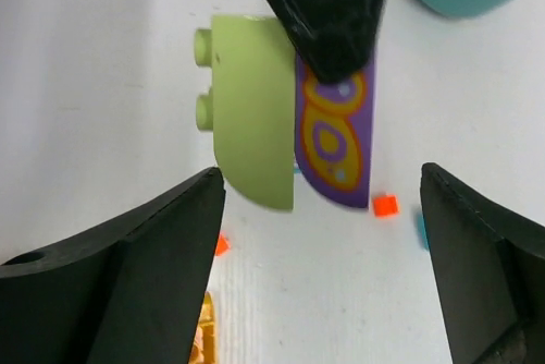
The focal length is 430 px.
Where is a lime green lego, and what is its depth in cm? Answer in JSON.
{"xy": [246, 108], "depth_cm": 10.3}
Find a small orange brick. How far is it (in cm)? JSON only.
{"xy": [386, 203], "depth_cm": 35.6}
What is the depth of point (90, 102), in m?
0.282
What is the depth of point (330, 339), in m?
0.318
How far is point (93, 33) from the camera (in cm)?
29.3
